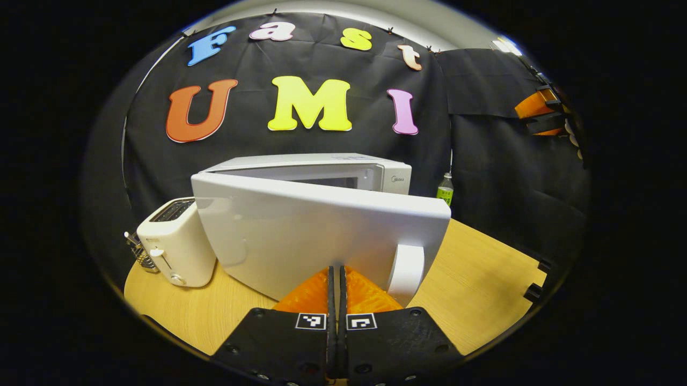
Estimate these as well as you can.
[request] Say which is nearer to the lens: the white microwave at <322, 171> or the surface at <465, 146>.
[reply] white microwave at <322, 171>
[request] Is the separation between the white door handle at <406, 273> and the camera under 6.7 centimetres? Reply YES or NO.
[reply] NO.
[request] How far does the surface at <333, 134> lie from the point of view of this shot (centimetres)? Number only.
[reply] 66.5
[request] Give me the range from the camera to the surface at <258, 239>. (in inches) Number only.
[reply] 6.5
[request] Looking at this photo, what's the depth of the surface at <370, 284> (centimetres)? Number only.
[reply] 10.8
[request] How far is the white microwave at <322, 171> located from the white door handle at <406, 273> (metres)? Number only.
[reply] 0.226
